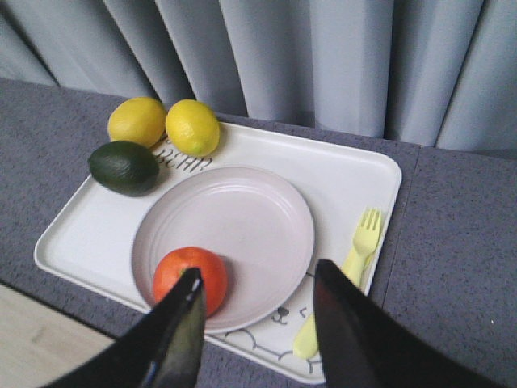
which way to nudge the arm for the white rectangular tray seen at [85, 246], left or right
Left.
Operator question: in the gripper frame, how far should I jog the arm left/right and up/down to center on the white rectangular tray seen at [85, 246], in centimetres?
Left by 20.7 centimetres; down by 16.3 centimetres.
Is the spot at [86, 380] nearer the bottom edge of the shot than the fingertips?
Yes.
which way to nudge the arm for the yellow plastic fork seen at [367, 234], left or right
Right.
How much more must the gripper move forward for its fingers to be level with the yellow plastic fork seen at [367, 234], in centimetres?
26.4 centimetres.
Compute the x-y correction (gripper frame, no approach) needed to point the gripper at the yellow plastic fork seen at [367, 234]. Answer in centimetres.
Right by 10.8 centimetres; down by 11.8 centimetres.
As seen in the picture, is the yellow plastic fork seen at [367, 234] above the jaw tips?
Yes.
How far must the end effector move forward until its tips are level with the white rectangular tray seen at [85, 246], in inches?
12.5 inches.
